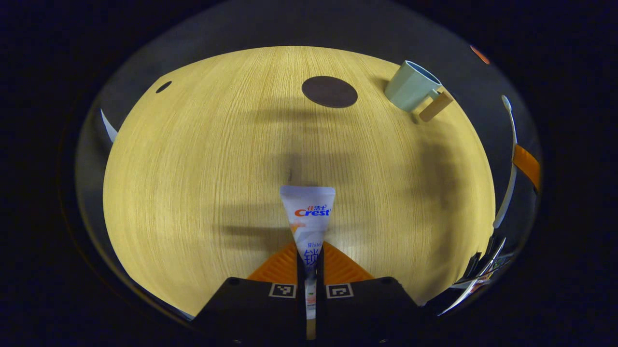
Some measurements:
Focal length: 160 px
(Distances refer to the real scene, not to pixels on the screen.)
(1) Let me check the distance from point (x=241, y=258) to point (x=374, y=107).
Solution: 13.1 inches.
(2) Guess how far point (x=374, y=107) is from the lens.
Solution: 9.2 inches.
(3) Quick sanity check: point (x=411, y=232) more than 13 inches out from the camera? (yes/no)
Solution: No.
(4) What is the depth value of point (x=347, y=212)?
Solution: 6.9 inches.
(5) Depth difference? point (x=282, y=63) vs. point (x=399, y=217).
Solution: 2.7 inches.
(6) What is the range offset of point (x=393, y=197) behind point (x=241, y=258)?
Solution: 1.7 inches.
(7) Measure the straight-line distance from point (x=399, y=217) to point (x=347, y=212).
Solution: 3.3 inches.
